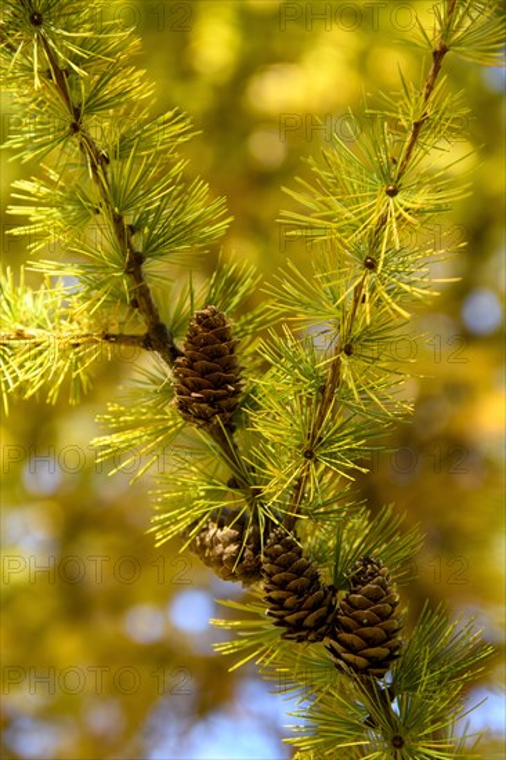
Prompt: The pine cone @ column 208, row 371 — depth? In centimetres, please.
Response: The pine cone @ column 208, row 371 lies at roughly 37.9 cm from the camera.

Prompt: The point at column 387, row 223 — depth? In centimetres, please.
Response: The point at column 387, row 223 lies at roughly 35.1 cm from the camera.

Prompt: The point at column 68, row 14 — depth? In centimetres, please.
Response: The point at column 68, row 14 lies at roughly 37.7 cm from the camera.

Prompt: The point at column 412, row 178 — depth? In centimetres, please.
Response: The point at column 412, row 178 lies at roughly 35.4 cm from the camera.

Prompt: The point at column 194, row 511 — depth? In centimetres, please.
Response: The point at column 194, row 511 lies at roughly 38.7 cm from the camera.

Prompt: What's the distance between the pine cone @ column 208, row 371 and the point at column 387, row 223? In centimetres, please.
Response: The distance from the pine cone @ column 208, row 371 to the point at column 387, row 223 is 6.3 cm.

